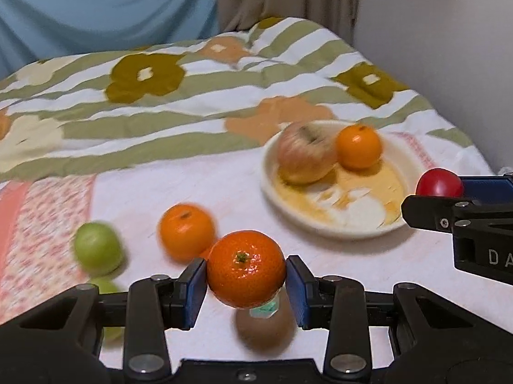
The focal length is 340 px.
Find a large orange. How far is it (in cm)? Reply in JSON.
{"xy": [246, 269], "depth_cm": 13.8}
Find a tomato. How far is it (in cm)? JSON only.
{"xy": [437, 182], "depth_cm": 17.7}
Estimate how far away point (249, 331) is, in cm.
24.6
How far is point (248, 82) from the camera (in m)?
0.924
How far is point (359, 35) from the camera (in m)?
1.419
